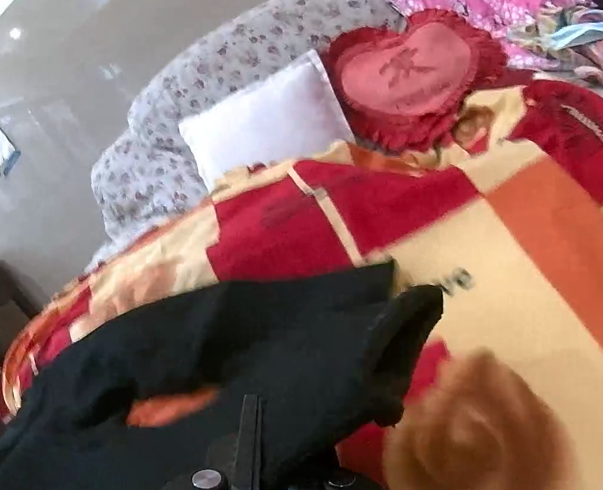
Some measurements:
Input: For this image, determine the depth of pixel (532, 111). No need to be exact. Tell me briefly.
Output: Depth: 18in.
Input: How far is pixel (435, 139) to pixel (211, 211)? No need to be exact. Tell me briefly.
Output: ~19in
Input: I want the one farther from the camera, pixel (186, 347) or pixel (90, 321). Answer in a sentence.
Output: Pixel (90, 321) lies farther out.
Input: Looking at this photo, what's the depth of pixel (435, 139)? No need to be exact. Answer in a sentence.
Output: That's 28in.
Input: nearer the camera? pixel (12, 65) or pixel (211, 211)
Answer in a sentence.
Output: Pretty sure it's pixel (211, 211).
Input: What's the camera's distance to pixel (129, 33)? No need to be exact. Answer in a sentence.
Output: That's 41in.
Input: What's the spatial distance between pixel (12, 65) and pixel (532, 111)? No need to be exact. Tell me briefly.
Output: 67in
